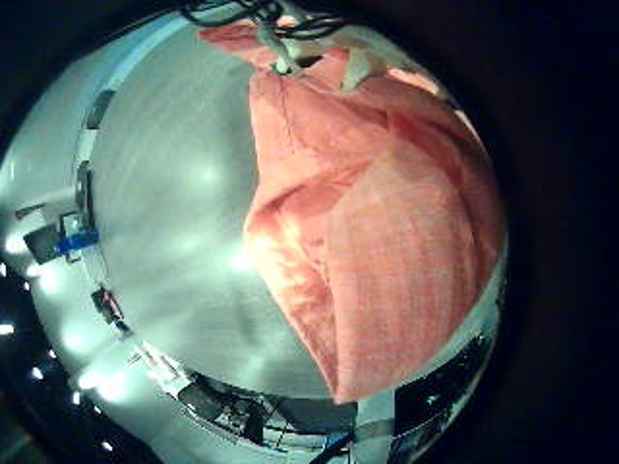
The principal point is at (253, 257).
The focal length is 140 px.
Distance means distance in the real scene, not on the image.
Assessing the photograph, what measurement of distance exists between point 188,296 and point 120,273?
0.38m

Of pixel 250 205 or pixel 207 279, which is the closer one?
pixel 250 205

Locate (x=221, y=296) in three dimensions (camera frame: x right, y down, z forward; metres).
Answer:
(-0.039, 0.051, 0.181)

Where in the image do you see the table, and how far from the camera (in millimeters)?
(165, 213), 183 millimeters

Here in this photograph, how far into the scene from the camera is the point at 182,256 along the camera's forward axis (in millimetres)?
191

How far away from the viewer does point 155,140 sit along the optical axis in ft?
0.51

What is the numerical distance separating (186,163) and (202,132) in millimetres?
41

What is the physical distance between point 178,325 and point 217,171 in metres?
0.30

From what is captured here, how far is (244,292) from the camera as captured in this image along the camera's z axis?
0.16 m

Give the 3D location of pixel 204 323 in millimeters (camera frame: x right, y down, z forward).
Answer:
(-80, 111, 222)

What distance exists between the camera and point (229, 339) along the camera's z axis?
206mm

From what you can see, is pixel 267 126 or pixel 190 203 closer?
pixel 267 126

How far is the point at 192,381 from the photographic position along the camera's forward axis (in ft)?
3.01

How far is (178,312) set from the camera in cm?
24.9

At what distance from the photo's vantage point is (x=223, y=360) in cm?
24.0

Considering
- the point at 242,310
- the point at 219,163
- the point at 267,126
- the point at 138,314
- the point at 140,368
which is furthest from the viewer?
the point at 140,368

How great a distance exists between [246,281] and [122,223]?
34.0 cm

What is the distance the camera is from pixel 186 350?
0.31m
